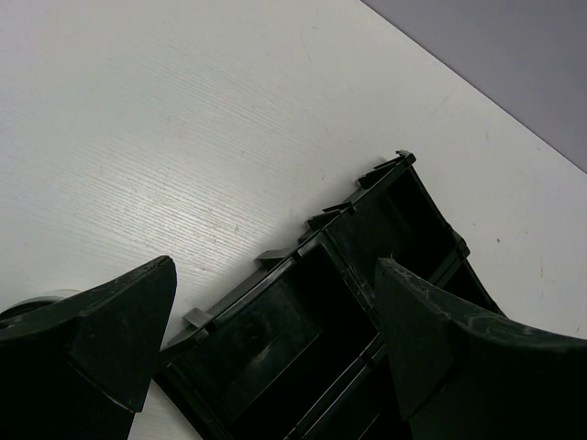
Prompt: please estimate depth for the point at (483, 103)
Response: Roughly 55.9 cm.

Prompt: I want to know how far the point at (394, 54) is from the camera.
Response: Roughly 49.0 cm.

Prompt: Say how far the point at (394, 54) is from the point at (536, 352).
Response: Roughly 51.6 cm.

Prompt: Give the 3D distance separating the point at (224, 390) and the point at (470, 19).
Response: Roughly 52.8 cm.

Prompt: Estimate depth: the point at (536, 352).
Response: Roughly 5.2 cm.

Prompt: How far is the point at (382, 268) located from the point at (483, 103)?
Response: Roughly 54.2 cm.

